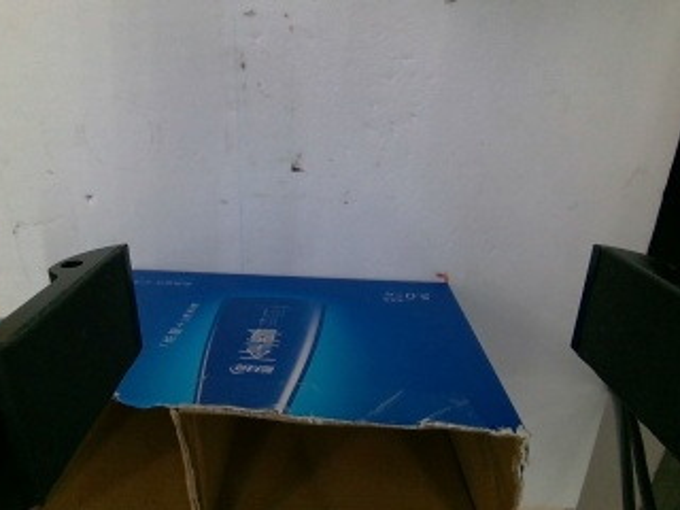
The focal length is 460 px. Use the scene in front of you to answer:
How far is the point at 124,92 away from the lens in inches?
12.04

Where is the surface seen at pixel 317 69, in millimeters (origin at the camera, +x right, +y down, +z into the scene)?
(-15, -122, 303)

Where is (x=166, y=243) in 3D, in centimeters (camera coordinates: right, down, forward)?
(-13.1, -0.9, 34.1)

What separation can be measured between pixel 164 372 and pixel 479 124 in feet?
0.818

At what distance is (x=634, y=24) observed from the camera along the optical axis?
0.297 m

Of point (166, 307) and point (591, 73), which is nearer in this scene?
point (166, 307)

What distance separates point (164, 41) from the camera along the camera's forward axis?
0.296 metres

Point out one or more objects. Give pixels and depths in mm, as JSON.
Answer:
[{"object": "blue box", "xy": [311, 351], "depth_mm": 244}]

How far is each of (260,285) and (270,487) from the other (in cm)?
13.1

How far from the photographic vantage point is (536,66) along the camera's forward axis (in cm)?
30.4

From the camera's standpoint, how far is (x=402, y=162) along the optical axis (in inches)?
12.72

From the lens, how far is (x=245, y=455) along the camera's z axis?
0.970 ft

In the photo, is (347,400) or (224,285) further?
(224,285)

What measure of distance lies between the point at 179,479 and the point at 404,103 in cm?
28.4

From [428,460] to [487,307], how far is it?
0.404 feet

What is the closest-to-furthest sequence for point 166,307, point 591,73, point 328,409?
point 328,409 < point 166,307 < point 591,73

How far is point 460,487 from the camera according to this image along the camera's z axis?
0.931ft

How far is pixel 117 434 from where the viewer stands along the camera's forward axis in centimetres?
30.9
